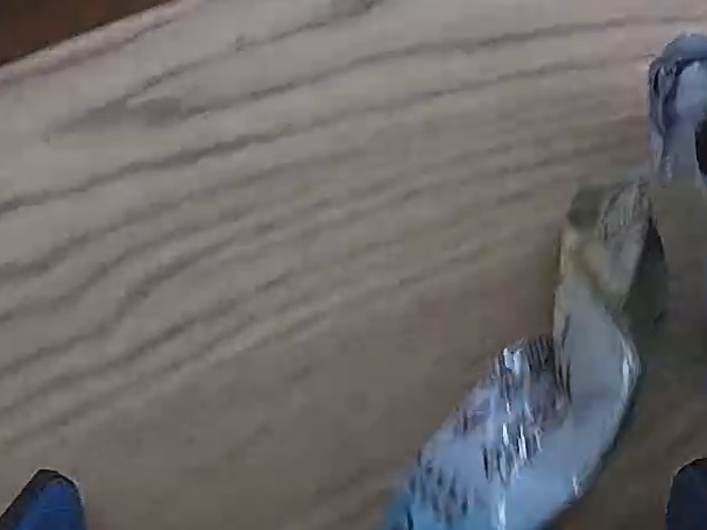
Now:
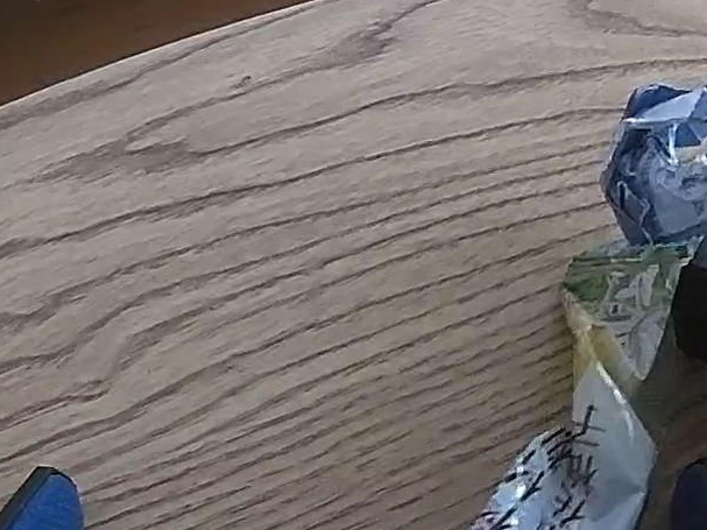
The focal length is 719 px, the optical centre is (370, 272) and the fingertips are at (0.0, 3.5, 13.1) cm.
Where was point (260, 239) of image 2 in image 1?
[257, 189]
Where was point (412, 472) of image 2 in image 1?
[407, 402]
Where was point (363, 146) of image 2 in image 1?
[356, 100]
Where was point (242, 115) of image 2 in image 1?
[237, 73]
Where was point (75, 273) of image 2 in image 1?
[77, 226]
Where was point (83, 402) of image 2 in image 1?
[87, 348]
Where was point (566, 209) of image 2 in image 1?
[553, 156]
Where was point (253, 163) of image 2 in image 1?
[249, 118]
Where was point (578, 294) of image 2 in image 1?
[573, 221]
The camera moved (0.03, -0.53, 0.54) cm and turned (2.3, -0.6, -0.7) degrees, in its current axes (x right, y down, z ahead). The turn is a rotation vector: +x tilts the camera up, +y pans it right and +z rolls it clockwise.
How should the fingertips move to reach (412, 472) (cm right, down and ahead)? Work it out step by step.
Same point in image 1: (407, 402)
Lens distortion: too large to triangulate
Depth ≈ 11.8 cm
Right of the camera = (x − centre x) × depth ÷ focal length = (412 − 370) × 11.8 ÷ 719 = 0.7 cm
Down from the camera = (y − centre y) × depth ÷ focal length = (472 − 272) × 11.8 ÷ 719 = 3.3 cm
Offset = (right, down, depth) − fingertips = (0.7, 3.3, 11.8) − (0.0, 3.5, 13.1) = (0.7, -0.2, -1.3) cm
Between the fingers? yes
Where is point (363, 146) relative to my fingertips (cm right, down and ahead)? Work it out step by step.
Same point in image 1: (356, 100)
Lens distortion: too large to triangulate
Depth ≈ 16.3 cm
Right of the camera = (x − centre x) × depth ÷ focal length = (363 − 370) × 16.3 ÷ 719 = -0.2 cm
Down from the camera = (y − centre y) × depth ÷ focal length = (146 − 272) × 16.3 ÷ 719 = -2.9 cm
Offset = (right, down, depth) − fingertips = (-0.2, -2.9, 16.3) − (0.0, 3.5, 13.1) = (-0.2, -6.4, 3.2) cm
Between the fingers? no
